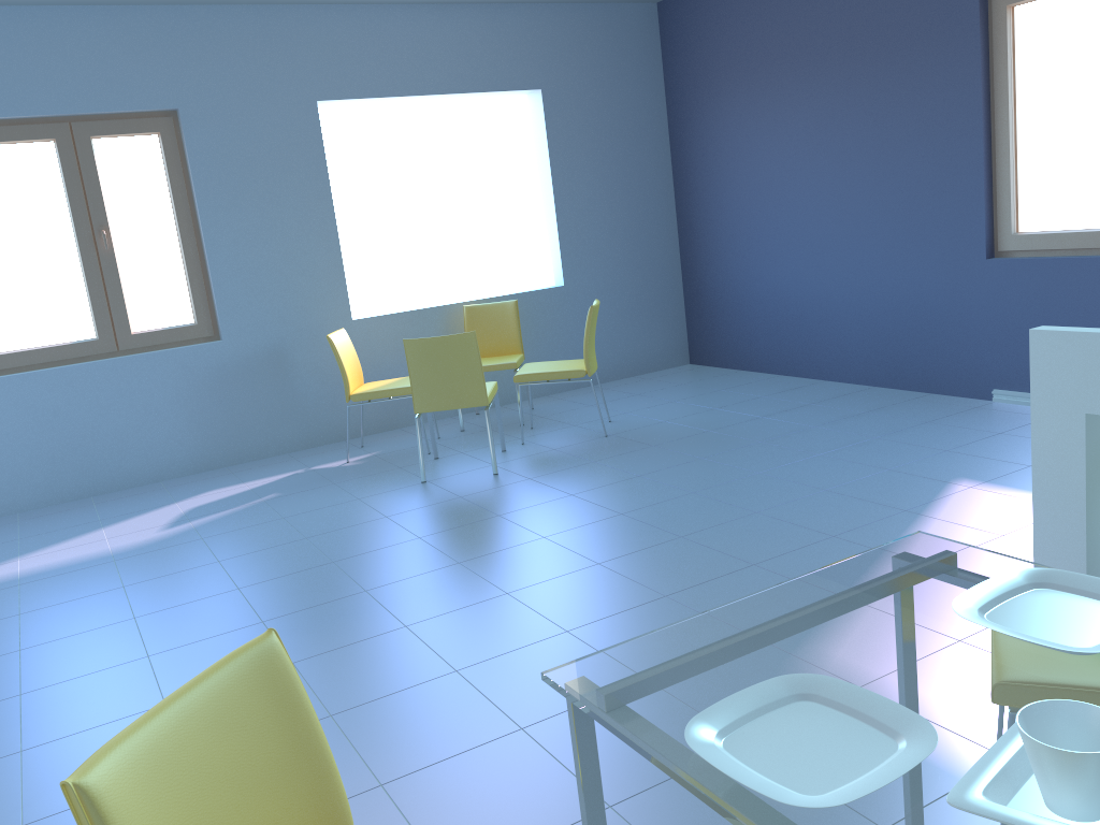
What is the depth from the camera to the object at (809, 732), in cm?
101.3
